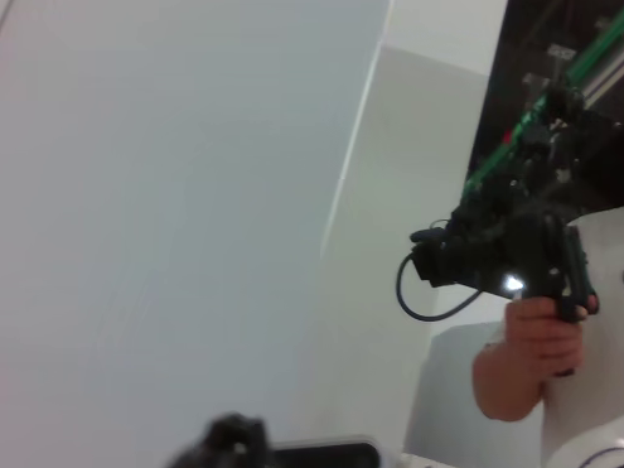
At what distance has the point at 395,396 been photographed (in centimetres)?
164.1

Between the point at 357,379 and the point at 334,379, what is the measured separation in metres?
0.049

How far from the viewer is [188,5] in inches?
33.28

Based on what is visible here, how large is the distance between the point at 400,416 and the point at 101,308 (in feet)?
3.313

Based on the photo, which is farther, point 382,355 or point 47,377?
point 382,355

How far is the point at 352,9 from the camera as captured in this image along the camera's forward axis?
863 mm

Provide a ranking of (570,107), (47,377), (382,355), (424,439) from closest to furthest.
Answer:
1. (47,377)
2. (570,107)
3. (382,355)
4. (424,439)

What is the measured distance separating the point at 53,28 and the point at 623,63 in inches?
103.88

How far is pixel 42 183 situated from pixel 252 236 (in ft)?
0.722

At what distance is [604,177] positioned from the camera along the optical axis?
3.626 feet

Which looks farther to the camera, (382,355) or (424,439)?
(424,439)

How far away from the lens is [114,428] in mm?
734

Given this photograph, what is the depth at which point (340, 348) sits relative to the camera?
165.1cm

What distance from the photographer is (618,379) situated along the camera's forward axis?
945 mm

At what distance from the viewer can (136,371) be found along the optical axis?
0.749 meters

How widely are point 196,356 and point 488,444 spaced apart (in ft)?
4.106

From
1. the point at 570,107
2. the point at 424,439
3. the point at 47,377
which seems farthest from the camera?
the point at 424,439

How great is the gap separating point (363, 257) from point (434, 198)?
0.214m

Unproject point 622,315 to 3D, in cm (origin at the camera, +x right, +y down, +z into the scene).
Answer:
(39.1, 10.4, 97.8)

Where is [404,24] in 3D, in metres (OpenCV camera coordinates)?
(0.218, -0.497, 1.841)

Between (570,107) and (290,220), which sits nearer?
(290,220)

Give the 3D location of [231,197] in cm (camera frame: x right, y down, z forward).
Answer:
(-8.4, -3.8, 80.1)

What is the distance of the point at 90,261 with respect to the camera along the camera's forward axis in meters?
0.771
